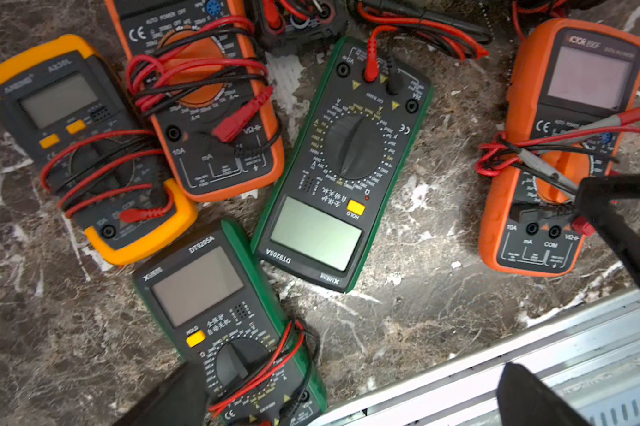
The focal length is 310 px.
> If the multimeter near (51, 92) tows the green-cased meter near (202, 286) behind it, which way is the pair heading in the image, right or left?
left
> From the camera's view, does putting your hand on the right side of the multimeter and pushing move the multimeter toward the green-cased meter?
no
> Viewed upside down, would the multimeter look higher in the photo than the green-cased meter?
no
